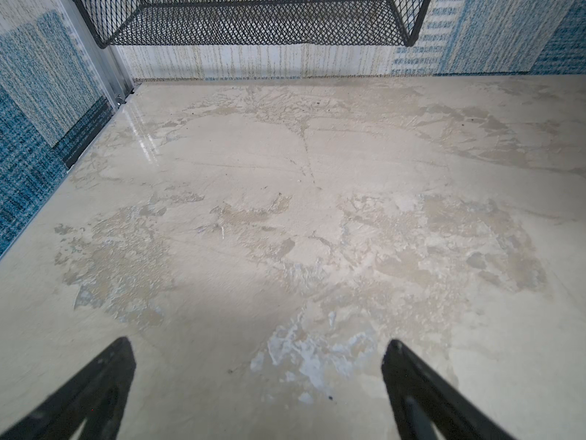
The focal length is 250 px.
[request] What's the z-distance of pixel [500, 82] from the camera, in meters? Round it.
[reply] Around 0.36 m
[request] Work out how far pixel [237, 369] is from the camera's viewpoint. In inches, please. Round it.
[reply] Around 6 in
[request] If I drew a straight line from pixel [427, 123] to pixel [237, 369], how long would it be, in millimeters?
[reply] Around 310 mm
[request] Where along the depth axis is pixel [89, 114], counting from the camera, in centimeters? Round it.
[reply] Around 34 cm
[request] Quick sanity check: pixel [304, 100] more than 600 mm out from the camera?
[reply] No
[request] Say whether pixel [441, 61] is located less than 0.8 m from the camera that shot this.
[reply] Yes
